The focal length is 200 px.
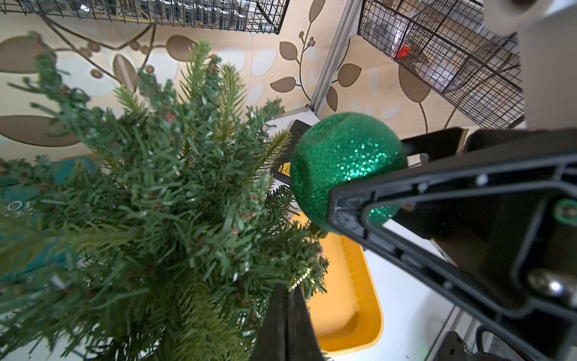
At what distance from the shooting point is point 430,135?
123mm

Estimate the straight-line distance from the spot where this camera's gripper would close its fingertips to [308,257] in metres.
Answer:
0.018

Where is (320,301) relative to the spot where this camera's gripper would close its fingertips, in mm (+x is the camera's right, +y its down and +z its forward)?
(66, 185, 322)

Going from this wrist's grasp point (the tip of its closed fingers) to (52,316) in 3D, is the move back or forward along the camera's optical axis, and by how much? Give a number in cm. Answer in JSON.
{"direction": "back", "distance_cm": 2.7}

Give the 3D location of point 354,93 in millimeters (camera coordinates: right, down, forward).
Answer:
(229, -282, 694)

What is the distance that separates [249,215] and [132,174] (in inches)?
2.20

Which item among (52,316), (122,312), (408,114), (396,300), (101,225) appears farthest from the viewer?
(408,114)

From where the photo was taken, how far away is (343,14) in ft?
1.978

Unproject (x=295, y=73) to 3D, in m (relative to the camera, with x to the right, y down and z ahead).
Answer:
(0.024, -0.328, 0.660)

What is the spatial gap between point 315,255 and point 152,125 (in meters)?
0.088

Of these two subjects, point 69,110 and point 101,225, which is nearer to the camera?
point 69,110

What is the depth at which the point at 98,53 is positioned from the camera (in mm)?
358

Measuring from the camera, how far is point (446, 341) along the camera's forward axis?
1.414 feet

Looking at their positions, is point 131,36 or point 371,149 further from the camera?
point 131,36

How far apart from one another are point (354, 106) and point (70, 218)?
29.30 inches

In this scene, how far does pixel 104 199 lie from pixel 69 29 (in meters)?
0.386

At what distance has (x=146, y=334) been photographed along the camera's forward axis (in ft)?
0.433

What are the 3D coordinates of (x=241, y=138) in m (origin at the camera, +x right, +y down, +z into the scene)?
(-0.028, -0.023, 0.120)

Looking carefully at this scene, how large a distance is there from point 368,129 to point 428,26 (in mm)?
559

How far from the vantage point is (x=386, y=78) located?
60.1 cm

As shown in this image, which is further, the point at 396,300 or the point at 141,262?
the point at 396,300

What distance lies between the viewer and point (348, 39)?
64.5cm

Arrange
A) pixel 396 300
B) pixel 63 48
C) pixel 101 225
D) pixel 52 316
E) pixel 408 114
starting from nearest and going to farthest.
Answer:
1. pixel 52 316
2. pixel 101 225
3. pixel 63 48
4. pixel 396 300
5. pixel 408 114

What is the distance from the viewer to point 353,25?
2.022 feet

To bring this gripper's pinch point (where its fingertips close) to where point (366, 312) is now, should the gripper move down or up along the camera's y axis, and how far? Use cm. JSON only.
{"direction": "down", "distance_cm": 19.9}

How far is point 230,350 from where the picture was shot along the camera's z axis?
0.126 meters

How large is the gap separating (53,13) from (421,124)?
709 millimetres
